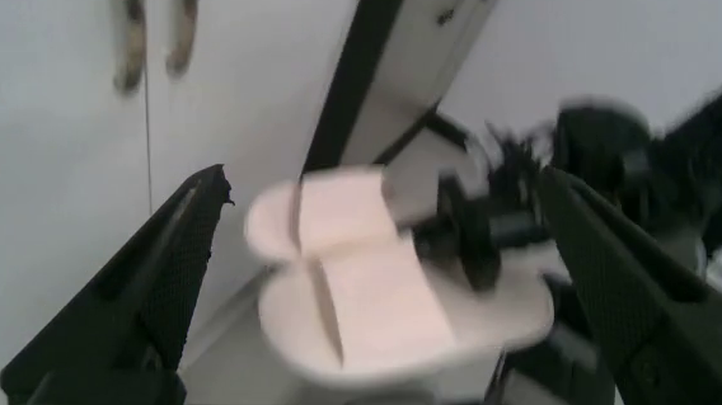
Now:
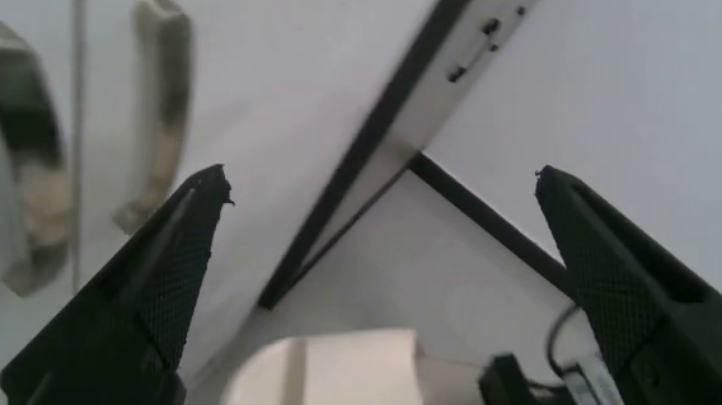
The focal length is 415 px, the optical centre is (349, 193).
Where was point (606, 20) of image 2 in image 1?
out of view
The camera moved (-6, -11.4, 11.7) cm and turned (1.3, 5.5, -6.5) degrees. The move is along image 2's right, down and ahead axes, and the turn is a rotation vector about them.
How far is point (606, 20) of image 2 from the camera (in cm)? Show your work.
Match in image 1: out of view, so can't triangulate
Depth by eye ≈ 90.1 cm
